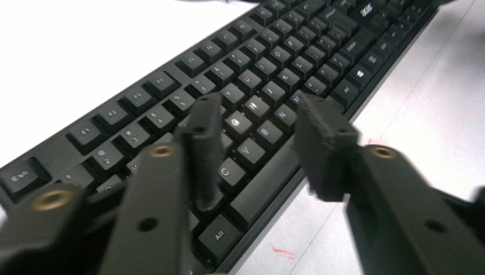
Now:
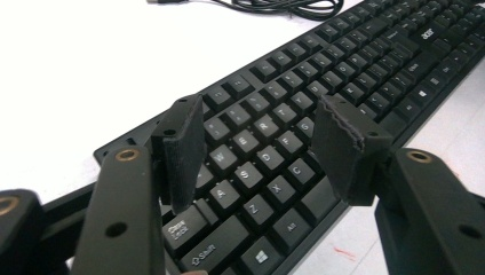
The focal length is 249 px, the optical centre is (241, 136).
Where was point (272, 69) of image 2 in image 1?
[200, 61]
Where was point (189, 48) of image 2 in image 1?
[111, 44]
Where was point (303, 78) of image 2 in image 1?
[235, 68]
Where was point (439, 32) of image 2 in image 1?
[378, 7]
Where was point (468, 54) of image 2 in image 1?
[405, 29]
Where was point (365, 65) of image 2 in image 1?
[301, 48]
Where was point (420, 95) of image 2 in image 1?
[358, 76]
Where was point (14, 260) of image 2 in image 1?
on the gripper
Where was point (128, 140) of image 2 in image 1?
[29, 159]
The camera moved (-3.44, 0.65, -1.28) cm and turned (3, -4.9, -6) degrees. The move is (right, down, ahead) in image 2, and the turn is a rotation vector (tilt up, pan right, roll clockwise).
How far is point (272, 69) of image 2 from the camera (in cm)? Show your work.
Match in image 1: (200, 61)
Lens distortion: small
Without the rotation = (200, 61) rotated by (-3, 4.9, 6) degrees = (229, 73)
Parallax in x = 229 - 272 = -43 px
Pixels from centre = 229 - 241 = -12 px
Depth = (focal length · move right - pixels from centre · move ahead) / parallax = (249 · (-3.44) - (-12) · (-1.28)) / (-43) = (-856.56 - 15.36) / (-43) = -871.92 / (-43) = 20.3 cm
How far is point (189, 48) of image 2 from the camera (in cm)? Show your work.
Match in image 1: (111, 44)
Lens distortion: small
Without the rotation = (111, 44) rotated by (-3, 4.9, 6) degrees = (148, 50)
Parallax in x = 148 - 189 = -41 px
Pixels from centre = 148 - 241 = -93 px
Depth = (focal length · move right - pixels from centre · move ahead) / parallax = (249 · (-3.44) - (-93) · (-1.28)) / (-41) = (-856.56 - 119.04) / (-41) = -975.6 / (-41) = 23.8 cm
